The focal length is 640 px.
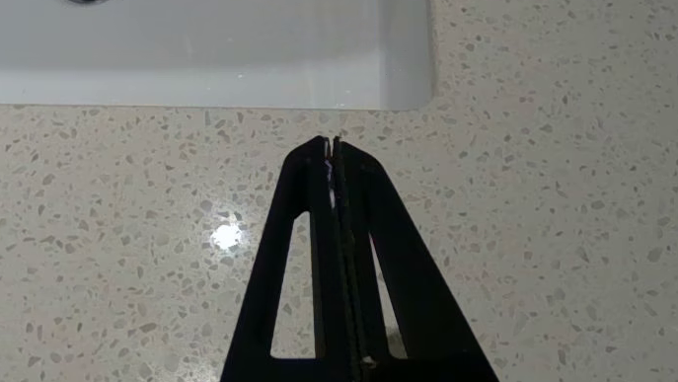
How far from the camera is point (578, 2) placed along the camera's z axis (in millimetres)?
280

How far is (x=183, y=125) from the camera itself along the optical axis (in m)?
0.246

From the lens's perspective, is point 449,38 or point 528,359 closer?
point 528,359

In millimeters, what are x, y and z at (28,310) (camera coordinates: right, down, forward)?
(-107, 41, 211)

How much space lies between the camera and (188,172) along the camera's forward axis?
0.776 feet

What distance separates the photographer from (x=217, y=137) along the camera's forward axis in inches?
9.56

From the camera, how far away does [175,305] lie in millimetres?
210

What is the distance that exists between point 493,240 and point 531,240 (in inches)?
0.50

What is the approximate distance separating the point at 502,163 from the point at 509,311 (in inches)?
2.23

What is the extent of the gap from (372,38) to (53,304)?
27.2cm

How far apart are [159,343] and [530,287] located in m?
0.122

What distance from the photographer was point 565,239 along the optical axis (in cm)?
22.2

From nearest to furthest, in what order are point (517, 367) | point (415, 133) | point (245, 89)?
point (517, 367), point (415, 133), point (245, 89)

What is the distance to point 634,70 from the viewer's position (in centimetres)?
26.1

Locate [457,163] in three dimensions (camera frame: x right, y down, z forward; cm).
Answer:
(4.3, -1.0, 23.6)

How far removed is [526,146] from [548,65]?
1.67 inches

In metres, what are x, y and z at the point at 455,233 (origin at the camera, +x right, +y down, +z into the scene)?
(0.039, 0.014, 0.222)

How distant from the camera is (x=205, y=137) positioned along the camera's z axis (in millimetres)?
243

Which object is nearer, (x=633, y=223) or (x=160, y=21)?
(x=633, y=223)

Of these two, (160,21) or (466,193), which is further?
(160,21)

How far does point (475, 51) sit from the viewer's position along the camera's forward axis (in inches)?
10.42

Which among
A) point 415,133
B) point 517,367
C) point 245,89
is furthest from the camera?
point 245,89

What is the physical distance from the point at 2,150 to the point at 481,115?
19.0 centimetres
